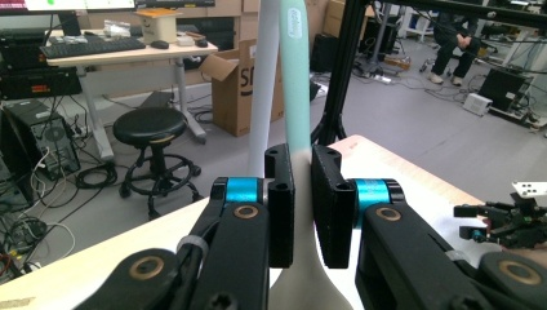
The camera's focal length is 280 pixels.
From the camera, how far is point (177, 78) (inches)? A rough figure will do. 81 in
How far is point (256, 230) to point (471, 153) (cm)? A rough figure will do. 285 cm
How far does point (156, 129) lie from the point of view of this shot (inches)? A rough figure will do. 47 in
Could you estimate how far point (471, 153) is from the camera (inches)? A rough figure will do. 93 in
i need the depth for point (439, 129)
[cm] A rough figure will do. 269 cm
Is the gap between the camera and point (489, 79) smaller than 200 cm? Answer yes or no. no
